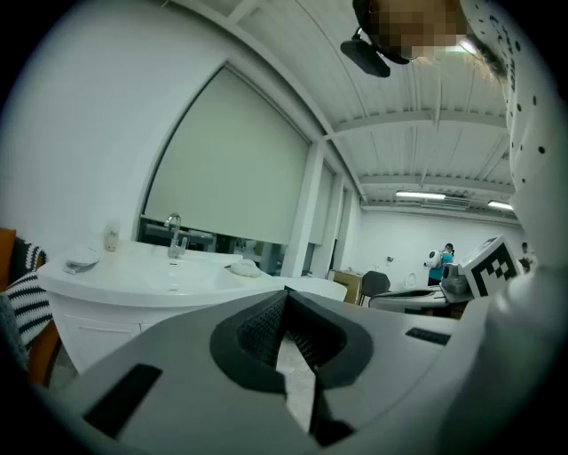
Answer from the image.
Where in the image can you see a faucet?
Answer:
x=175, y=235
